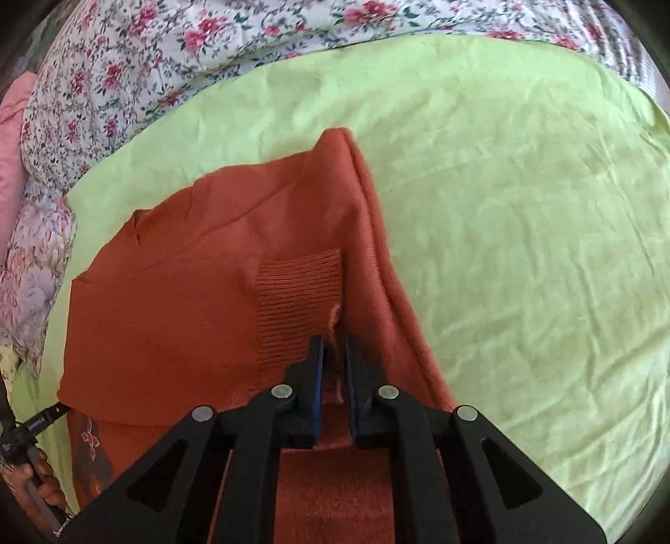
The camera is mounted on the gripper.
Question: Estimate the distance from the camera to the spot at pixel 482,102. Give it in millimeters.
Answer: 172 mm

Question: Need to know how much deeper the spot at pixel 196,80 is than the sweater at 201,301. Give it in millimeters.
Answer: 42 mm

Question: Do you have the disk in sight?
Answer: No

